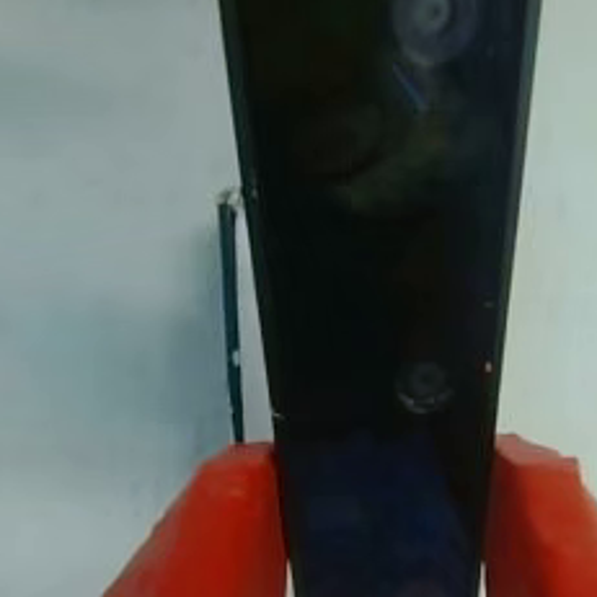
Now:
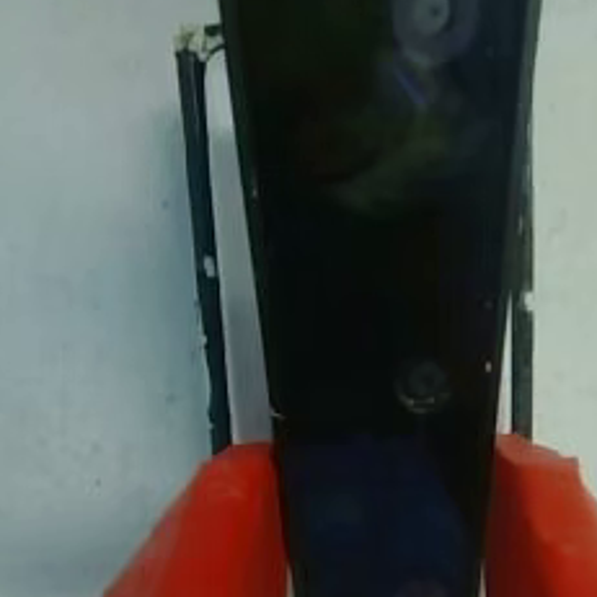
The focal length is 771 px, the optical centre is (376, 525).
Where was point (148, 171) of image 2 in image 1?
[185, 276]
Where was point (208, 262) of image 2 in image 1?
[235, 354]
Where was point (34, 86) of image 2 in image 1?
[98, 208]
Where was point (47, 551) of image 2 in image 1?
[92, 568]
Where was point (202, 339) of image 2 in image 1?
[230, 409]
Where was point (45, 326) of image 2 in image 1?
[98, 391]
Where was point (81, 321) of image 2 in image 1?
[127, 388]
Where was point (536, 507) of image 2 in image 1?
on the gripper
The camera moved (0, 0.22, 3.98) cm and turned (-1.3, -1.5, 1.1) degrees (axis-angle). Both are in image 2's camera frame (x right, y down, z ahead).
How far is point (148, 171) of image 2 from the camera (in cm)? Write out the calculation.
Same point in image 1: (185, 276)
Lens distortion: small
With the camera's turn undone = (185, 276) rotated by (1.3, 1.5, -1.1) degrees = (200, 262)
Shift in y = 262 − 171 = 91 px
Pixels from centre = 262 − 525 = -263 px
Depth = (focal length × move down − pixels from centre × move ahead) ÷ shift = (771 × 0.22 − (-263) × 3.98) ÷ 91 = (169.62 − (-1046.74)) ÷ 91 = 1216.36 ÷ 91 = 13.4 cm
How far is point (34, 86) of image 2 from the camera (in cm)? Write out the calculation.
Same point in image 1: (98, 208)
Lens distortion: small
With the camera's turn undone = (98, 208) rotated by (1.3, 1.5, -1.1) degrees = (112, 196)
Shift in y = 196 − 86 = 110 px
Pixels from centre = 196 − 525 = -329 px
Depth = (focal length × move down − pixels from centre × move ahead) ÷ shift = (771 × 0.22 − (-329) × 3.98) ÷ 110 = (169.62 − (-1309.42)) ÷ 110 = 1479.04 ÷ 110 = 13.4 cm
